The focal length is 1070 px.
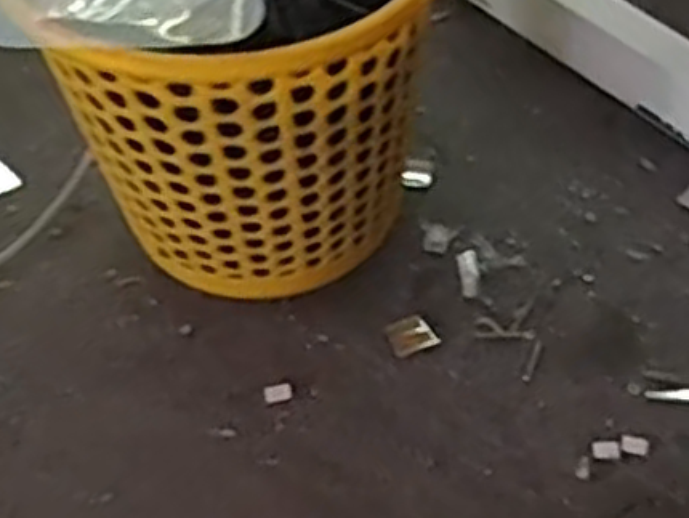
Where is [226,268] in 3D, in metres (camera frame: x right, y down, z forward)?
(-0.058, 0.005, 0.547)

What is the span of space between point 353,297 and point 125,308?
0.121m

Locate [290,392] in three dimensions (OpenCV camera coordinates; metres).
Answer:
(-0.026, 0.067, 0.545)

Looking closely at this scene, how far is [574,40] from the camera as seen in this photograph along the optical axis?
671 mm

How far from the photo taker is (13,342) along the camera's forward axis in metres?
0.574

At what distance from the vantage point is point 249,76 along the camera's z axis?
429 mm

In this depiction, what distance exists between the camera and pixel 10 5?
1.439ft

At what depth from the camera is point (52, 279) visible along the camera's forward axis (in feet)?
1.968

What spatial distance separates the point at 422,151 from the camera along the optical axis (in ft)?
2.113

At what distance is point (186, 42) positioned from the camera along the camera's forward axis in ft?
1.396

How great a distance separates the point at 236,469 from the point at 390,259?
147 mm

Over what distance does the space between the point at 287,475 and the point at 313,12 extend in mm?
218

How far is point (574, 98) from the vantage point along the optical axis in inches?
26.80

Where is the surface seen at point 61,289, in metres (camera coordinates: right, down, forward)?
(-0.151, 0.016, 0.596)

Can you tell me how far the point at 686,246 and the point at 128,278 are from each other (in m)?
0.313

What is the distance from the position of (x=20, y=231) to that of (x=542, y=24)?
13.58 inches

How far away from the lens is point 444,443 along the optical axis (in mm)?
525

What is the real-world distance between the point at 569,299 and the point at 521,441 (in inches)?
3.66
